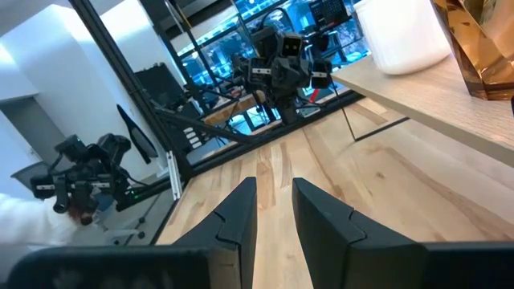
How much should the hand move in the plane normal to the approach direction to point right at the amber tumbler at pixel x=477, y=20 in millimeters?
right by 131 and up by 72

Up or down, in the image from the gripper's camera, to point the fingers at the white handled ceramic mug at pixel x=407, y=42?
up

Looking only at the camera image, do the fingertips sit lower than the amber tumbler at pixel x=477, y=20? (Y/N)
Y

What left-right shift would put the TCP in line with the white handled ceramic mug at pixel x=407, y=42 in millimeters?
right by 140

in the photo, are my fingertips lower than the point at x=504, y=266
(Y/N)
N

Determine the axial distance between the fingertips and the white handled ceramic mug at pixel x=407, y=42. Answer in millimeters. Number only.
183

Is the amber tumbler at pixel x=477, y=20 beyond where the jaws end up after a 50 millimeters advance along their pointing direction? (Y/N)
Y

